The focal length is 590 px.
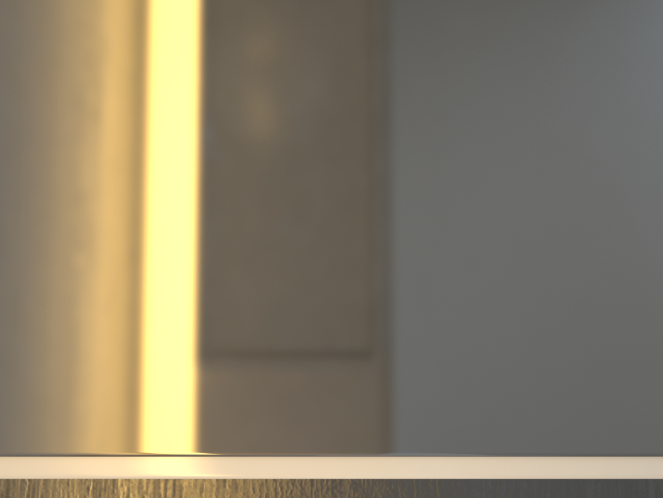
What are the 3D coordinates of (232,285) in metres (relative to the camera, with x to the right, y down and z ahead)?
(-0.04, 0.02, 0.25)

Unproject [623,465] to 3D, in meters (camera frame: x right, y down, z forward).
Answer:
(0.12, 0.09, 0.25)

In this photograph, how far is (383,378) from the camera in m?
0.25

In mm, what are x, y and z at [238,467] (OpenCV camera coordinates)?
(-38, 89, 248)

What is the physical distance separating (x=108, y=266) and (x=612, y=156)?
0.21m

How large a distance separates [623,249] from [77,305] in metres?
0.23

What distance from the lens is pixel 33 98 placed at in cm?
25

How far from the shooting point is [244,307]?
25cm

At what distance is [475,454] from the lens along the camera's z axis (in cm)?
25

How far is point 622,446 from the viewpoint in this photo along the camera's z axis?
0.81 feet

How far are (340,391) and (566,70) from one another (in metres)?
0.16

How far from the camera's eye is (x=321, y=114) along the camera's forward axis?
0.81ft

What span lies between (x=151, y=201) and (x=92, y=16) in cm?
8

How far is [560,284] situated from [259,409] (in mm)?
134

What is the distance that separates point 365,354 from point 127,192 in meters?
0.12

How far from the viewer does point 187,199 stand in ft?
0.81

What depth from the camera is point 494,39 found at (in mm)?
247

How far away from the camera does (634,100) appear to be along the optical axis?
0.81 ft
